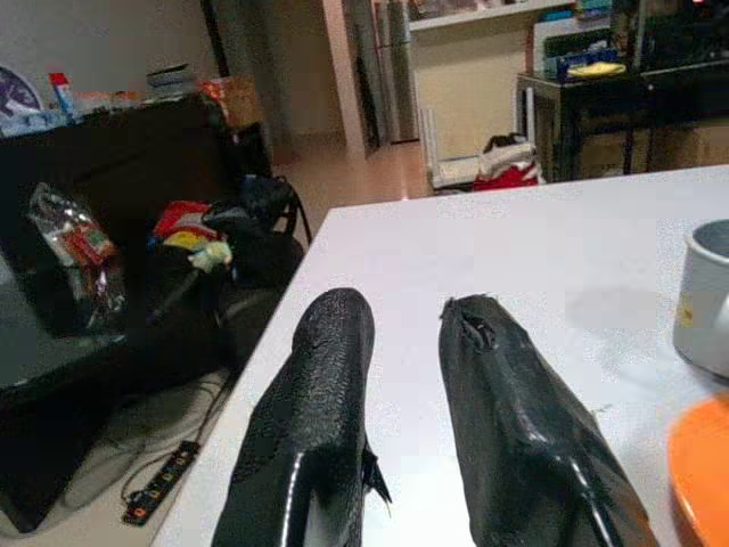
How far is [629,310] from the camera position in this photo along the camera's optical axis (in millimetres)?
386

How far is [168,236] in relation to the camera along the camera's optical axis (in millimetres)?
1551

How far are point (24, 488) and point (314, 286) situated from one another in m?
0.885

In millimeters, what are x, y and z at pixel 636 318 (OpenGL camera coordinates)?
(216, -36, -375)

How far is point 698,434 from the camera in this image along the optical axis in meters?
0.246

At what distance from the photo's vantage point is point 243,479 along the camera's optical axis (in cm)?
6.1

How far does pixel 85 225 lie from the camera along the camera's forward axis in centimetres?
130.1

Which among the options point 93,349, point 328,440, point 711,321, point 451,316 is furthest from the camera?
point 93,349

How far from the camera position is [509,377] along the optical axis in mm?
67

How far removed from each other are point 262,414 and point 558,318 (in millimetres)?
369

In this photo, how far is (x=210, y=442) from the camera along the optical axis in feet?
1.077

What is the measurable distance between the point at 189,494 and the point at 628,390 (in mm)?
290

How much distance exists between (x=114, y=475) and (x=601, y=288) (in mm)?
1102

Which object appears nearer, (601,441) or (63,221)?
(601,441)

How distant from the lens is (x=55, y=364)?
906mm

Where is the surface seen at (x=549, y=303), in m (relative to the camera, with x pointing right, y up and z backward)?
(0.160, -0.026, -0.412)

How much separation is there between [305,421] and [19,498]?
120.5 centimetres

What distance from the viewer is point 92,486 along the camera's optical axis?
1032 millimetres

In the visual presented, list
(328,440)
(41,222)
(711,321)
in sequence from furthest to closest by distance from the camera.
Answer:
(41,222)
(711,321)
(328,440)

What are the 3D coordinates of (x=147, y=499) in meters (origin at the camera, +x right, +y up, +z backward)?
(-0.472, -0.480, -0.984)

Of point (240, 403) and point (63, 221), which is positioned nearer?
point (240, 403)

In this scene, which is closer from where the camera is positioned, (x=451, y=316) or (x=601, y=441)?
(x=601, y=441)

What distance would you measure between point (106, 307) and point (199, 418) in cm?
35.4
